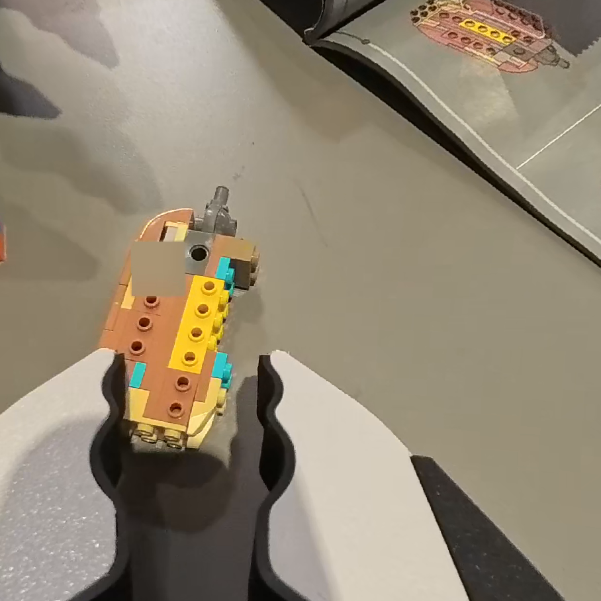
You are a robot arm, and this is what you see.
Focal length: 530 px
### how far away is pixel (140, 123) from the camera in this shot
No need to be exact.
~22 cm.

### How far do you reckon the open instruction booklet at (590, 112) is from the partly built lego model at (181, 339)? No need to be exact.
~18 cm.

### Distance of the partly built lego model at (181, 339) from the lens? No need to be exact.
~15 cm.

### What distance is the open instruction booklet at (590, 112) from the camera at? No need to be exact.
~24 cm.

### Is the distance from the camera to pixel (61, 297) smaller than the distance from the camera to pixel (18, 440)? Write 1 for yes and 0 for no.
0

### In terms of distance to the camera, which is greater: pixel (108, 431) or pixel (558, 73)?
Pixel (558, 73).

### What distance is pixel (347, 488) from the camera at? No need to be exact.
~9 cm.

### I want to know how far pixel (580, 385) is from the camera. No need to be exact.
~18 cm.

